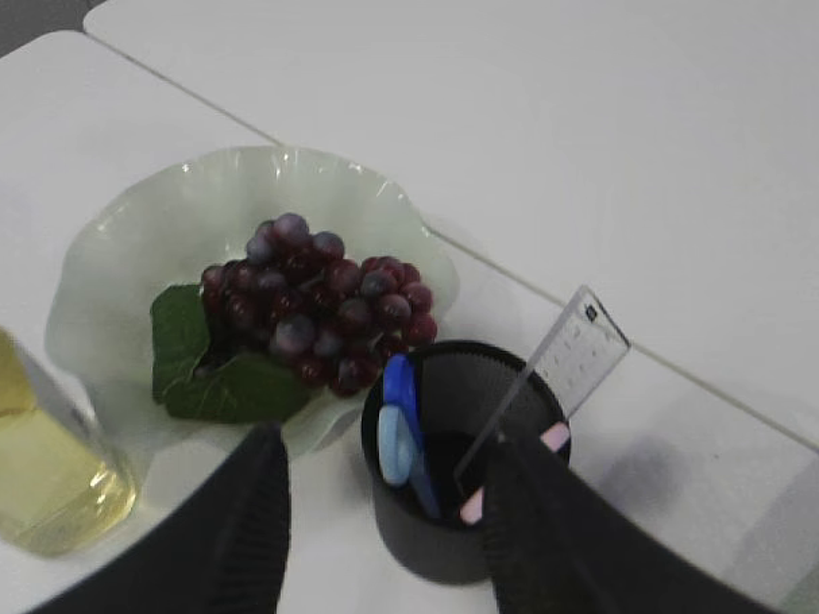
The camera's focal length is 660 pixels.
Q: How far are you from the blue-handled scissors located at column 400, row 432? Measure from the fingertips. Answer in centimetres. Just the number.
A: 12.2
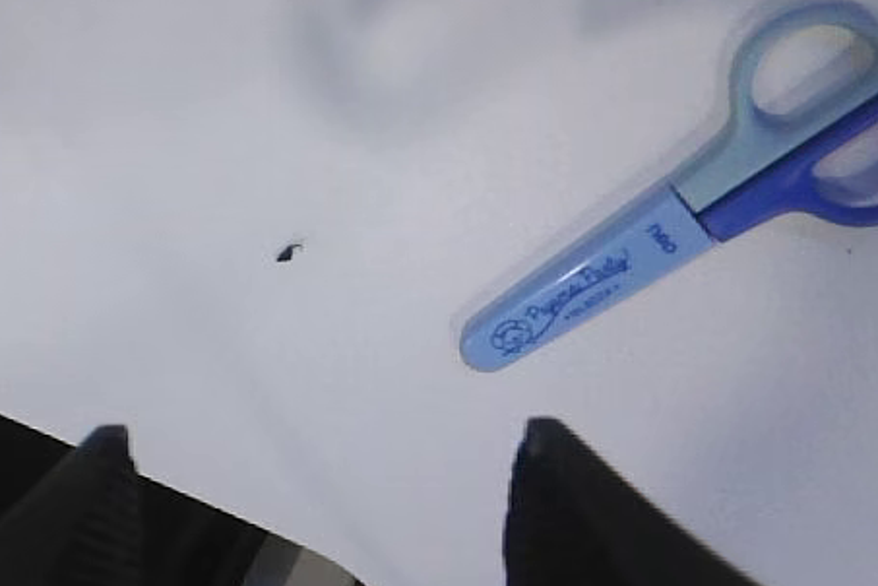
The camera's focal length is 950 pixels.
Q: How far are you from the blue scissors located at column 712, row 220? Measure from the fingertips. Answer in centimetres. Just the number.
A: 14.0
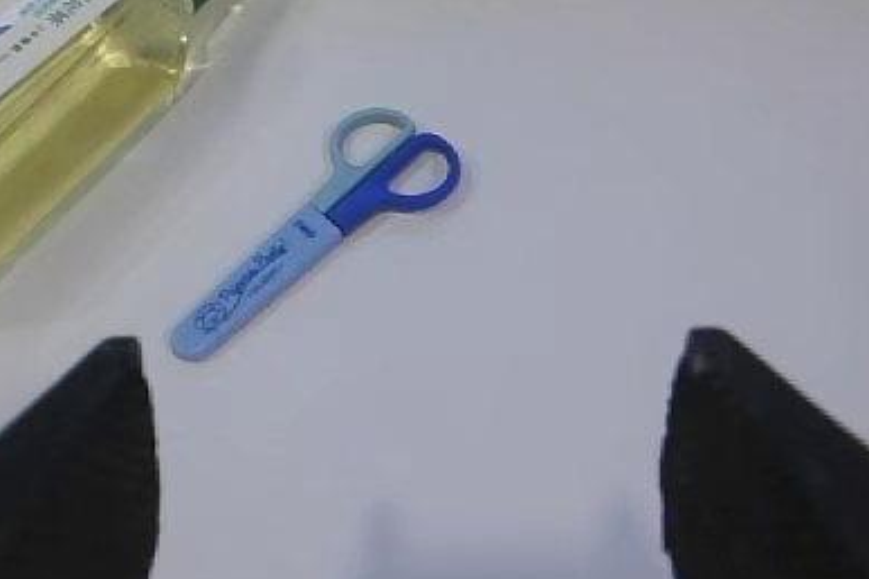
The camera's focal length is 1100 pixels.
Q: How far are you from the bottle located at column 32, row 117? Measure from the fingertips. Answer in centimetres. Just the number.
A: 28.1
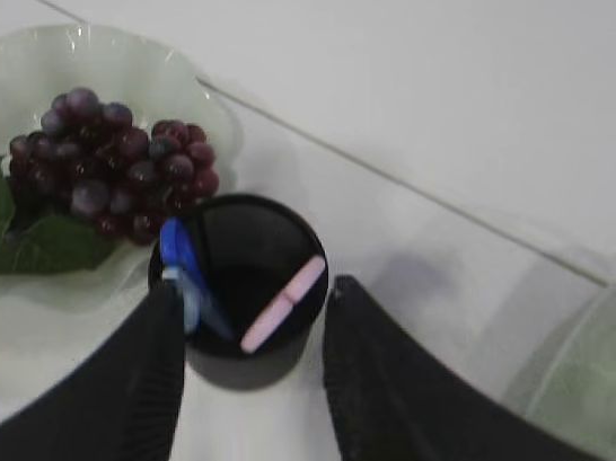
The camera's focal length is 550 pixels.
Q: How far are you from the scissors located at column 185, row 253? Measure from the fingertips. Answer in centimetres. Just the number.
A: 13.5
